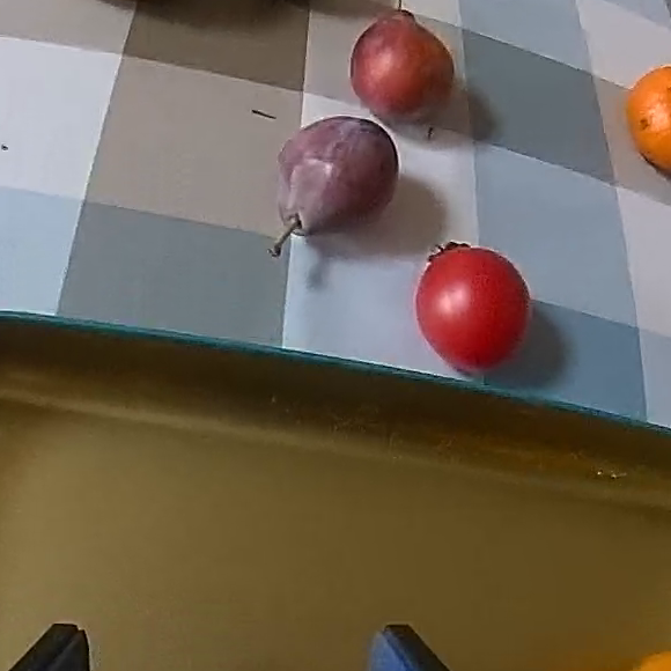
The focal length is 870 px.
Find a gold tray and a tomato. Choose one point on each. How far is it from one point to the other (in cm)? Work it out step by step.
Gold tray: pixel (233, 516), depth ~ 22.2 cm
Tomato: pixel (471, 296), depth ~ 23.4 cm
Difference across the image ~ 9.0 cm
Depth difference = 23.4 - 22.2 = 1.2 cm
Distance = sqrt(difference across the image**2 + depth difference**2) = sqrt(9.0**2 + 1.2**2) = 9.1 cm
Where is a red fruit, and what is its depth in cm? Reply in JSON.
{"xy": [400, 61], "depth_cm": 26.1}
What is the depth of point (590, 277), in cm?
28.3
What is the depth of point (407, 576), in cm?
22.7
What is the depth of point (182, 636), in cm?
20.9
